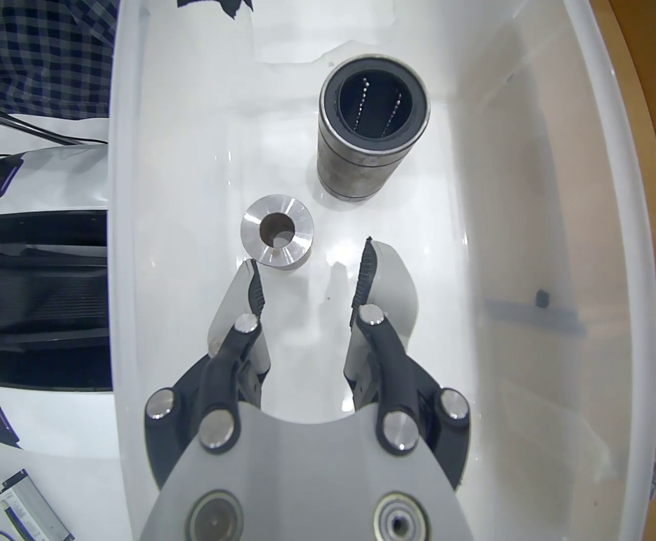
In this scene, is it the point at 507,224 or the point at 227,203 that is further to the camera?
the point at 227,203

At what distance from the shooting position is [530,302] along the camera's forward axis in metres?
0.13

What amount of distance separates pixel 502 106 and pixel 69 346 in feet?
2.45

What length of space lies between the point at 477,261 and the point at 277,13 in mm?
250

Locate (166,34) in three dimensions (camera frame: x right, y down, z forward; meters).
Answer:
(-0.077, -0.113, 0.116)

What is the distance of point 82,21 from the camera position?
0.771 feet

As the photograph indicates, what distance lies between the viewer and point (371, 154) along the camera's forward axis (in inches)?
4.35

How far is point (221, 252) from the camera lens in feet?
0.57

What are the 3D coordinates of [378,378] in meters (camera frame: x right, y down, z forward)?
(0.017, 0.035, 0.070)

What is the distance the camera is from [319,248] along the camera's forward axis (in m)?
0.18

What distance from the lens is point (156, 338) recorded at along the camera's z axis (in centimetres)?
16.7

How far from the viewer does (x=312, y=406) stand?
0.556 ft

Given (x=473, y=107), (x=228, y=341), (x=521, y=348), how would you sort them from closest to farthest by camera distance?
(x=228, y=341)
(x=521, y=348)
(x=473, y=107)

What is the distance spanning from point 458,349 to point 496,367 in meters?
0.03

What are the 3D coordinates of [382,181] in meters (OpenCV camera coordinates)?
(0.038, -0.047, 0.147)

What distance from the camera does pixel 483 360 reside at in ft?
0.54

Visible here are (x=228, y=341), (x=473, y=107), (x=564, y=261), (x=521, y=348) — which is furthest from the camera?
(x=473, y=107)

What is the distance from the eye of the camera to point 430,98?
6.85 inches

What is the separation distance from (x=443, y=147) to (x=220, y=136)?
0.17 metres

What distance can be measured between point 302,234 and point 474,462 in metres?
0.20

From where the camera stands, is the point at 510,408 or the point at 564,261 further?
the point at 510,408

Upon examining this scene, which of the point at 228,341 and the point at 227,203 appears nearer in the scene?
the point at 228,341

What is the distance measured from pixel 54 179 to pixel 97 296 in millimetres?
227
